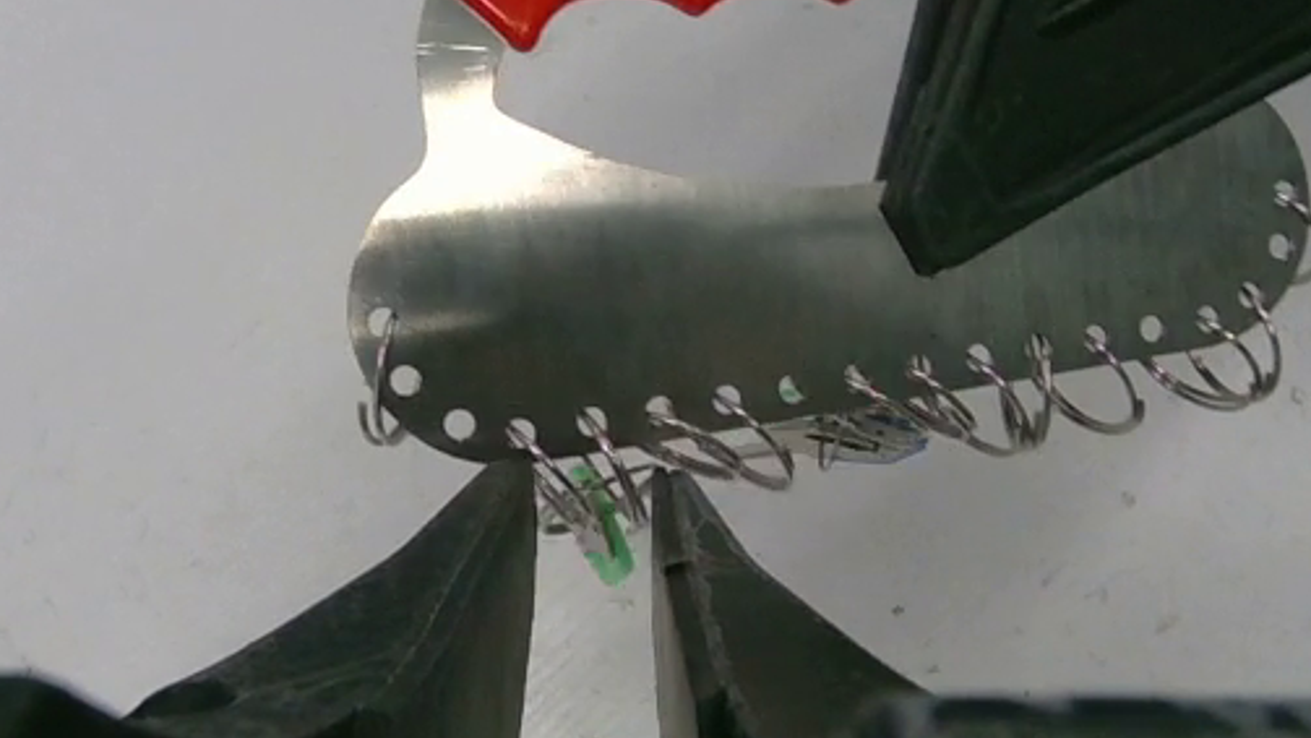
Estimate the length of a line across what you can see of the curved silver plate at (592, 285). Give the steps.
Physical size ≈ 12.6 cm
Opposite edges: (378, 214), (1193, 327)
Apparent size = √((1193 - 378)² + (327 - 214)²) = 823 px
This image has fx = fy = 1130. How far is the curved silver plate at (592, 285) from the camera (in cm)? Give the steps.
Distance = focal length × physical size / apparent size = 1130 × 12.6 / 823 = 17.3 cm
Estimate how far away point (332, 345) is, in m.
0.438
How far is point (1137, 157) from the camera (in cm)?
15.7
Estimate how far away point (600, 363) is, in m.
0.161
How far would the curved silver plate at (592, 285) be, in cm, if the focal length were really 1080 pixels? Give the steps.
Distance = focal length × physical size / apparent size = 1080 × 12.6 / 823 = 16.5 cm
